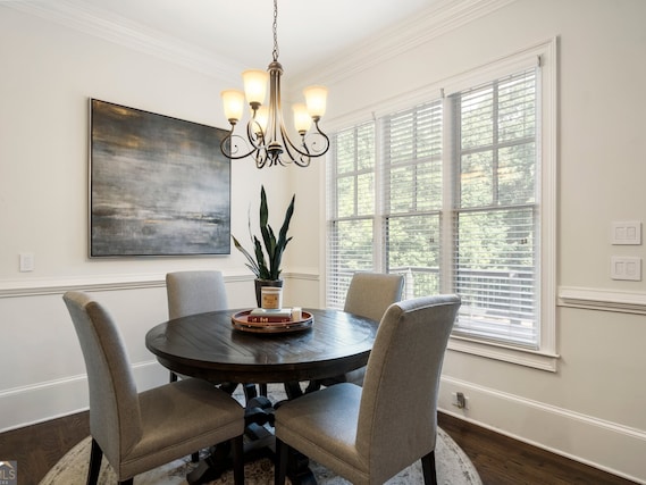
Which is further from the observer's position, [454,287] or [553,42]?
[454,287]

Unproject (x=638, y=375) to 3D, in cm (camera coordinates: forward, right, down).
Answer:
(198, 159, 67)

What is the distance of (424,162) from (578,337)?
59.0 inches

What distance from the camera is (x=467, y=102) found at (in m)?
2.65

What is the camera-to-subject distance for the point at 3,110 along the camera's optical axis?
233cm

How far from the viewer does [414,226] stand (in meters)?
2.96

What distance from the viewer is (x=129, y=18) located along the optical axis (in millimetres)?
2758

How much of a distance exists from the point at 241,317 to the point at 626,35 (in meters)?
2.50

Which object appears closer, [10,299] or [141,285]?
[10,299]

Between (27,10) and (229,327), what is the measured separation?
249 cm

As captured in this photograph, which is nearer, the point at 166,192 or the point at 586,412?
the point at 586,412

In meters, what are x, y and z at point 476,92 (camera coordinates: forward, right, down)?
(2.60, 1.03, -1.01)

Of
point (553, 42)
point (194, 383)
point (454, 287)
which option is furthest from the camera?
point (454, 287)

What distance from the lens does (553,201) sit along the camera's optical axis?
7.33 feet

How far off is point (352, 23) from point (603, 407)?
2.95 metres

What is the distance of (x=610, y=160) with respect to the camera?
206cm

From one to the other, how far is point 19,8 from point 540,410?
13.5 ft

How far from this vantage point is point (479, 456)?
2.14 metres

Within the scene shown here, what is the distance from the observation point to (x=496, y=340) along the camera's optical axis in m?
2.48

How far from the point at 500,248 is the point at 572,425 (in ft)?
3.48

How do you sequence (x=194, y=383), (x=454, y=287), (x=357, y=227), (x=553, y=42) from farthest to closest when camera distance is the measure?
1. (x=357, y=227)
2. (x=454, y=287)
3. (x=553, y=42)
4. (x=194, y=383)

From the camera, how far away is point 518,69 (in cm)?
238

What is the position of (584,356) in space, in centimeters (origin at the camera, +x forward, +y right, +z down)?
(215, 144, 63)
